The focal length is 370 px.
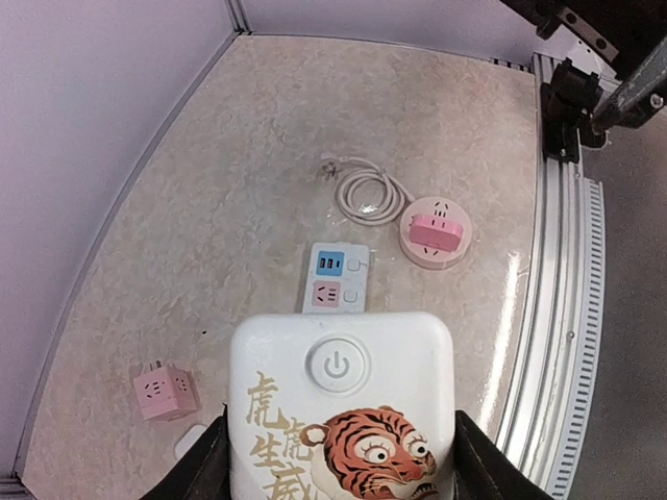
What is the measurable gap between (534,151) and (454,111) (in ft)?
0.520

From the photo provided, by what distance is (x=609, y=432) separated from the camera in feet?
1.187

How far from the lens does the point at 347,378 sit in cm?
8.0

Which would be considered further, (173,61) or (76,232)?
(173,61)

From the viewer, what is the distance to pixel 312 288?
473 mm

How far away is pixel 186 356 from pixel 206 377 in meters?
0.046

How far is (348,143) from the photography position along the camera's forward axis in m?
0.602

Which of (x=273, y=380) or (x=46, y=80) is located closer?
(x=273, y=380)

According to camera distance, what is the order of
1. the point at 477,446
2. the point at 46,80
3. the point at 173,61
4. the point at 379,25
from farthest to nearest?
the point at 379,25 > the point at 173,61 > the point at 46,80 > the point at 477,446

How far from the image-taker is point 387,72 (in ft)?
2.197

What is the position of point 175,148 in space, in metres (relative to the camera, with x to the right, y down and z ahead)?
(-0.310, -0.200, 0.655)

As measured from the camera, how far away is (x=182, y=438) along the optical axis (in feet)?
1.434

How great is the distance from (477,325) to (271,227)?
1.080 feet

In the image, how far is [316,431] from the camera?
3.03 inches

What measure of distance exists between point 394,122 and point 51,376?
76.3 centimetres

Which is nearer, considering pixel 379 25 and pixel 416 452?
pixel 416 452

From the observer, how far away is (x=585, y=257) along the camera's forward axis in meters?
0.467

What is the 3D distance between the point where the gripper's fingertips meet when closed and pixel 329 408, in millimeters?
22

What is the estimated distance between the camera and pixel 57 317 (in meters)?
0.545

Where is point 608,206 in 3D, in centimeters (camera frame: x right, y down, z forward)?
(45.5, -7.3, 49.4)

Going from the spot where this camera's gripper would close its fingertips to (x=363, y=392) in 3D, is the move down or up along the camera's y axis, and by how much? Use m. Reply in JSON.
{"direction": "up", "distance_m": 0.019}

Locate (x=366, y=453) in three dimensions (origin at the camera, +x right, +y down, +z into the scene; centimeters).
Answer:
(0.7, 4.6, 7.4)

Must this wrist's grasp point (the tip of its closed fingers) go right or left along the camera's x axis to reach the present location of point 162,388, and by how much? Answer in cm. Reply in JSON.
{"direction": "left", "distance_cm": 22.0}

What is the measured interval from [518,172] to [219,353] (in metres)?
0.538

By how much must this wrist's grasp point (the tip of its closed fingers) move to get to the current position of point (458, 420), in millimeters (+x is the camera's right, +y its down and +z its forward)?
(29, -9, -13)

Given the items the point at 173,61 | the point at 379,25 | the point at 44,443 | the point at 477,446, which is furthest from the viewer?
the point at 379,25

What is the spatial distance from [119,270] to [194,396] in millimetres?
261
